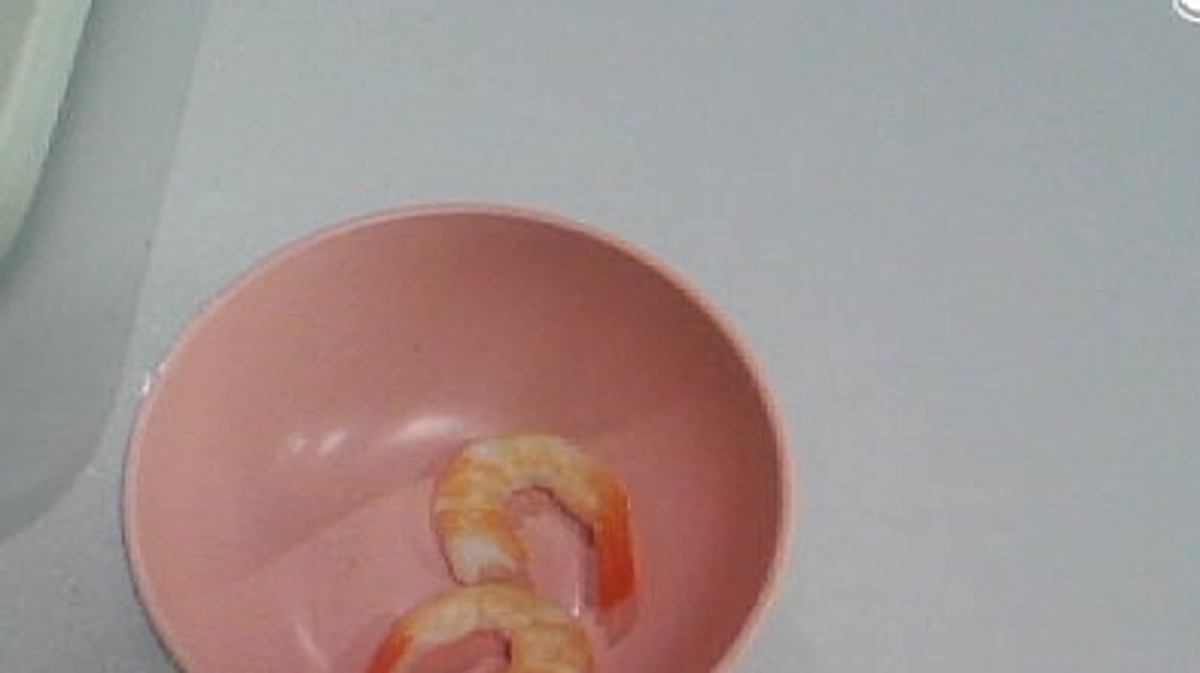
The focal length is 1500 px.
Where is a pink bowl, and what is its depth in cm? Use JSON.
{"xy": [409, 333], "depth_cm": 35.0}
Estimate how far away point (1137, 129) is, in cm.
41.7
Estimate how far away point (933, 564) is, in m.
0.354
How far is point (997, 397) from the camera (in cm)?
37.6
